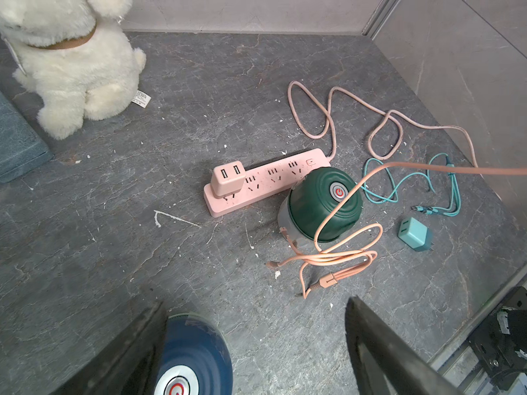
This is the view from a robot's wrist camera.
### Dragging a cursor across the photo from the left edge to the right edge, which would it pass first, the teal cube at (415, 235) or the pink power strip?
the pink power strip

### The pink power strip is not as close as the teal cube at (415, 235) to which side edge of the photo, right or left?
right

